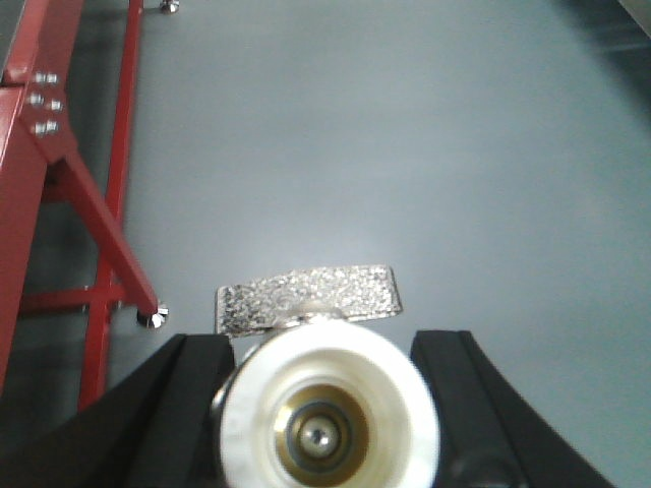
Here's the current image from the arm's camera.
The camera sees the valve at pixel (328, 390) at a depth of 0.14 meters.
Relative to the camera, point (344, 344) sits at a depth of 0.12 meters.
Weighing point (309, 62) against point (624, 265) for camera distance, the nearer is point (624, 265).
